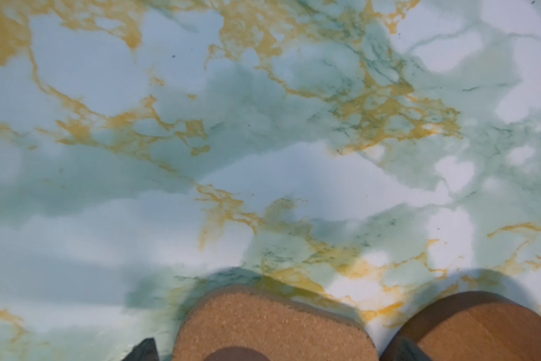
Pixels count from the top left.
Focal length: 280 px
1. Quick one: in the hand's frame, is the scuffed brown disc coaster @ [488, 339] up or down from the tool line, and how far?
2.8 cm down
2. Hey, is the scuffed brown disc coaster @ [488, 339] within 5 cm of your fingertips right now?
no
